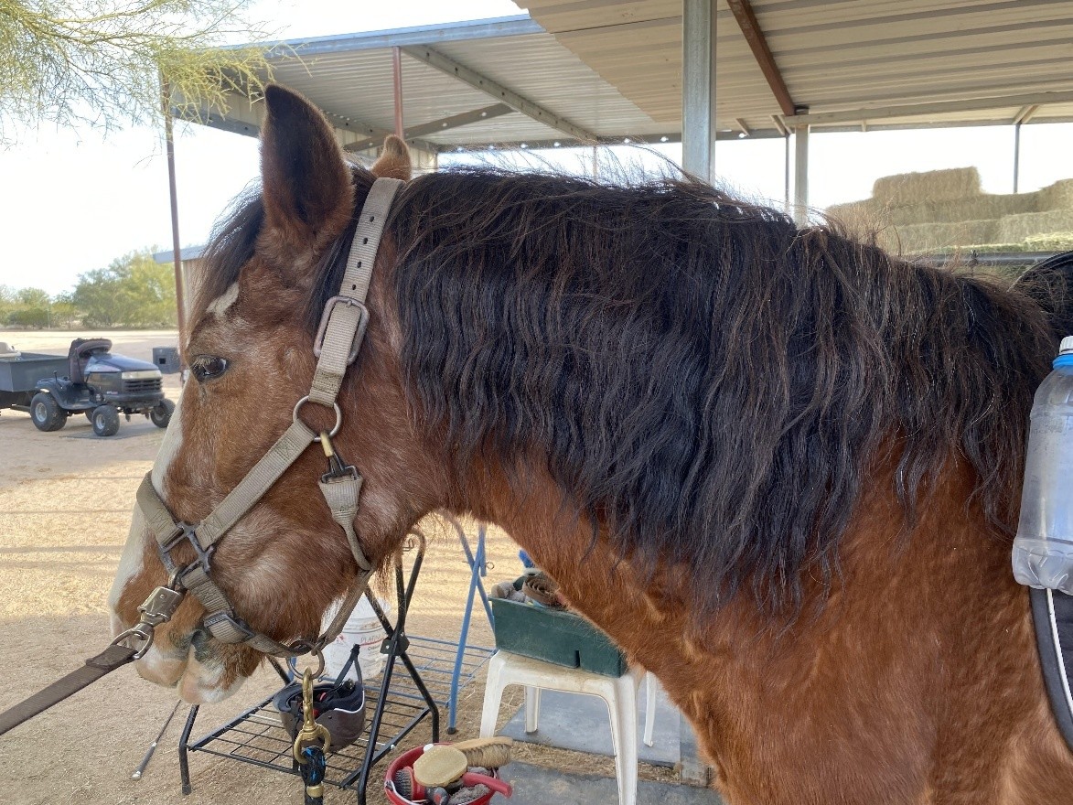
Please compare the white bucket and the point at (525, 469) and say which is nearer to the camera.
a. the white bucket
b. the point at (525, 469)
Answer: b
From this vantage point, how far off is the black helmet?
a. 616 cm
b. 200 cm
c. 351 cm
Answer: b
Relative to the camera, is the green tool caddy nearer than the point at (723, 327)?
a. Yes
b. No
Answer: b
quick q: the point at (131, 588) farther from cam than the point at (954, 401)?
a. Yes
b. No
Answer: a
